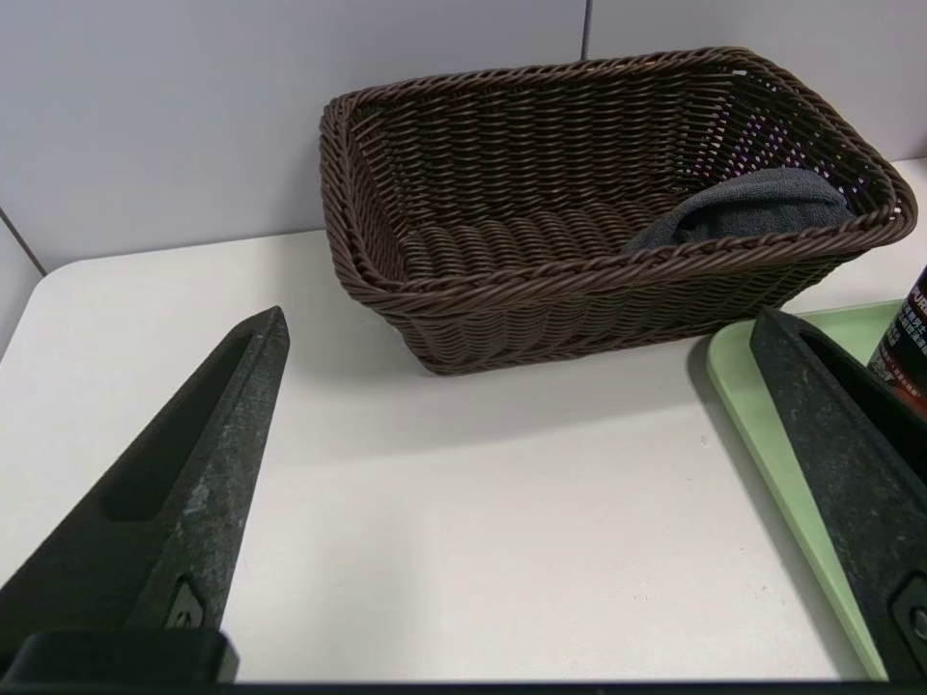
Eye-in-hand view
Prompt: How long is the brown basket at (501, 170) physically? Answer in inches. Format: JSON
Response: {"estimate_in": 11.7}

